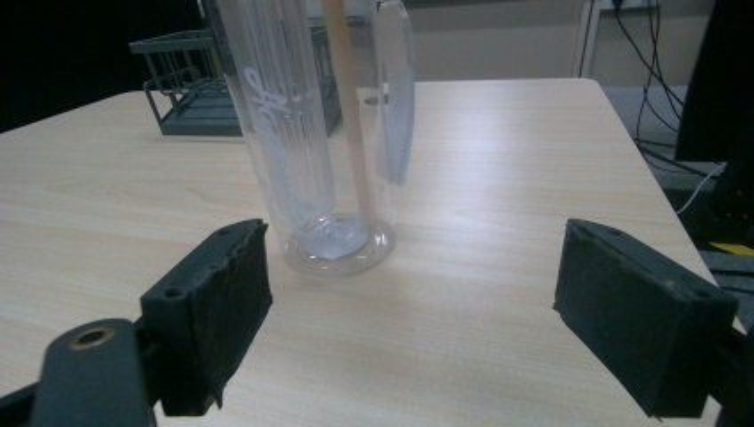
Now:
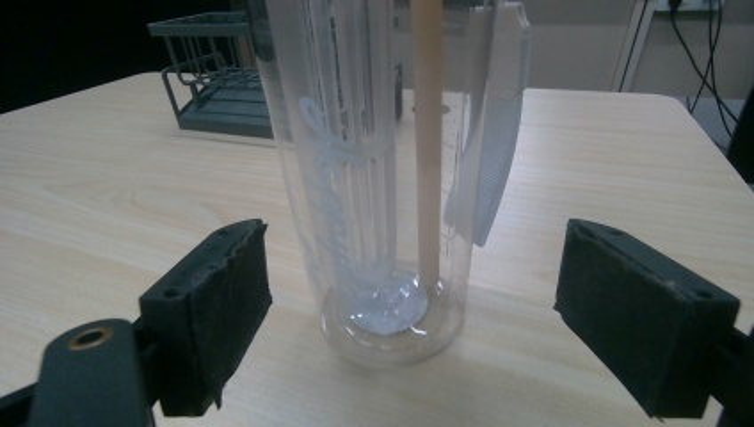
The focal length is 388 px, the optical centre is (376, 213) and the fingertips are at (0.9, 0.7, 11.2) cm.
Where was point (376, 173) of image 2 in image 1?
[308, 124]
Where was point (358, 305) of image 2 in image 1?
[310, 240]
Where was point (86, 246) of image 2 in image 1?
[88, 226]
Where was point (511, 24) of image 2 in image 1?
[395, 11]
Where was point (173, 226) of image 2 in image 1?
[163, 206]
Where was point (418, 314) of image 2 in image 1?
[359, 243]
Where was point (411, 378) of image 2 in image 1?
[353, 284]
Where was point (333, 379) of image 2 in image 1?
[293, 290]
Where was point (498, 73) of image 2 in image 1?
[393, 49]
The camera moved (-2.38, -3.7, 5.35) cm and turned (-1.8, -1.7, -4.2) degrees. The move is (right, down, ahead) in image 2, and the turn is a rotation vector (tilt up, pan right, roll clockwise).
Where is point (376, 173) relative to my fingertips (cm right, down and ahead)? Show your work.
Match in image 1: (308, 124)
Lens distortion: small
Corrected for the turn = (308, 124) rotated by (1.8, 1.7, 4.2) degrees = (326, 107)
Disparity in y = 107 − 173 = -66 px
Pixels from centre = 107 − 213 = -106 px
Depth = (focal length × move down − pixels from centre × move ahead) ÷ disparity = (388 × (-3.7) − (-106) × 5.35) ÷ (-66) = (-1435.6 − (-567.1)) ÷ (-66) = -868.5 ÷ (-66) = 13.2 cm
Right of the camera = (x − centre x) × depth ÷ focal length = (376 − 376) × 13.2 ÷ 388 = 0.0 cm
Down from the camera = (y − centre y) × depth ÷ focal length = (173 − 213) × 13.2 ÷ 388 = -1.4 cm
Offset = (right, down, depth) − fingertips = (0.0, -1.4, 13.2) − (0.9, 0.7, 11.2) = (-0.9, -2.1, 2.0) cm
Would closing now pinch that exact spot? no
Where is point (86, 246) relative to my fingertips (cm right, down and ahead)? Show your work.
Match in image 1: (88, 226)
Lens distortion: small
Corrected for the turn = (88, 226) rotated by (1.8, 1.7, 4.2) degrees = (106, 193)
Disparity in y = 193 − 246 = -53 px
Pixels from centre = 193 − 213 = -20 px
Depth = (focal length × move down − pixels from centre × move ahead) ÷ disparity = (388 × (-3.7) − (-20) × 5.35) ÷ (-53) = (-1435.6 − (-107)) ÷ (-53) = -1328.6 ÷ (-53) = 25.1 cm
Right of the camera ≈ -19.0 cm
Down from the camera ≈ 2.2 cm
Offset = (right, down, depth) − fingertips = (-19.0, 2.2, 25.1) − (0.9, 0.7, 11.2) = (-19.9, 1.5, 13.9) cm
Would closing now pinch that exact spot? no
